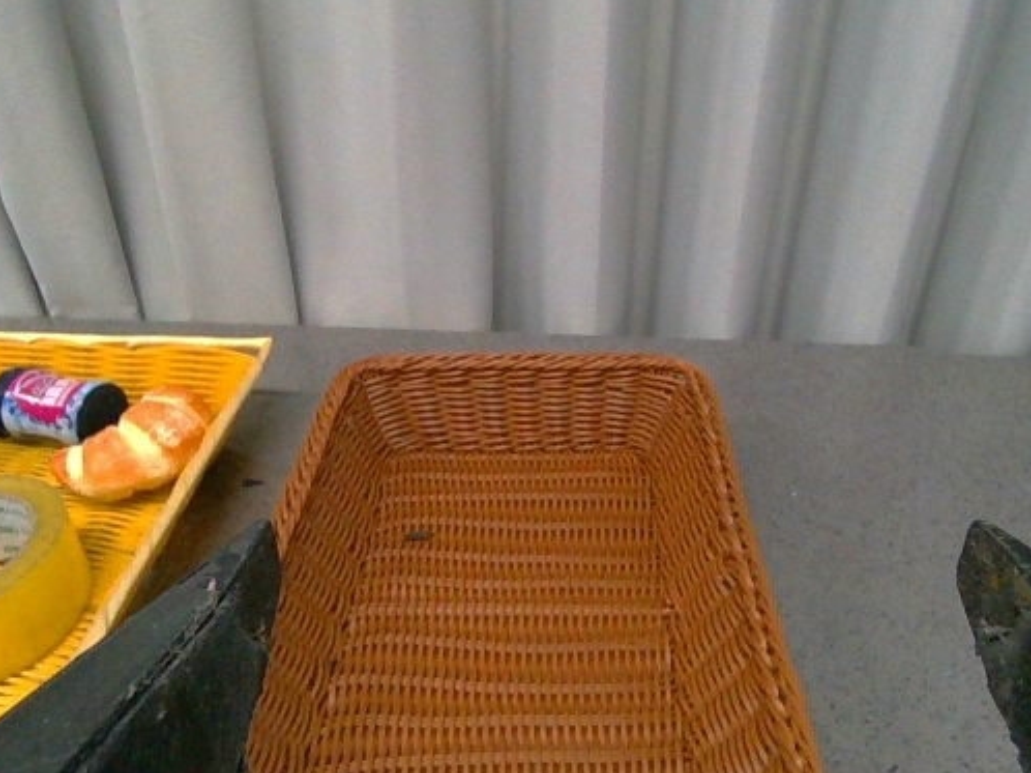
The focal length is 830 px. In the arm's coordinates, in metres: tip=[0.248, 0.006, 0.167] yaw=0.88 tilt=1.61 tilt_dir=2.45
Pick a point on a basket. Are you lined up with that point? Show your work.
Basket: at (524, 618)
Going straight down, the gripper lands: below the picture
Error right in the picture ≈ -0.018 m
Error up in the picture ≈ 0.240 m
Picture right, in the arm's axes = (cos(yaw), sin(yaw)) = (cos(0.88), sin(0.88)) = (0.637, 0.771)
Picture up, in the arm's axes = (-sin(yaw), cos(yaw)) = (-0.771, 0.637)
Move = error right * picture right + error up * picture up = -0.018 * (0.637, 0.771) + 0.240 * (-0.771, 0.637) = (-0.197, 0.139) m
New position = tip + move = (0.248, 0.006) + (-0.197, 0.139) = (0.051, 0.145) m
Distance to move = sqrt((-0.197)^2 + 0.139^2) = 0.241 m
Lined up (within 0.02 m)? 0.241 >= 0.02, so no
